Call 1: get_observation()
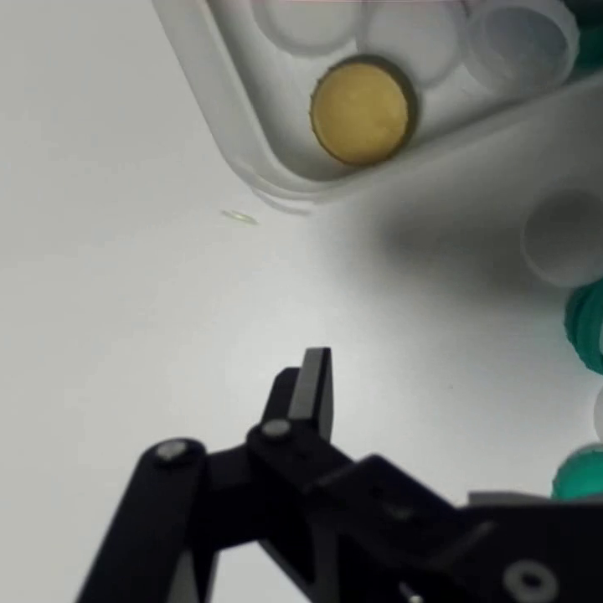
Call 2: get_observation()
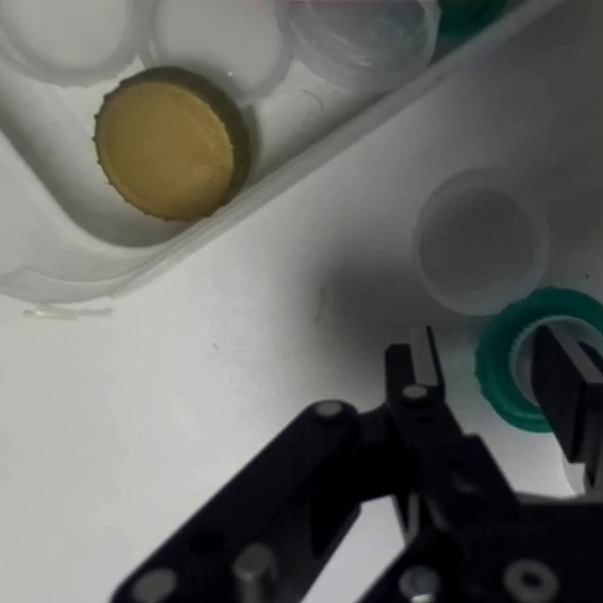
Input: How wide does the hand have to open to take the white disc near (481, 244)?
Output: 41mm.
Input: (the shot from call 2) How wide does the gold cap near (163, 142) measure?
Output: 39mm.
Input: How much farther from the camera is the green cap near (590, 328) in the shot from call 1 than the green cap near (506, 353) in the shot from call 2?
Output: 39mm.
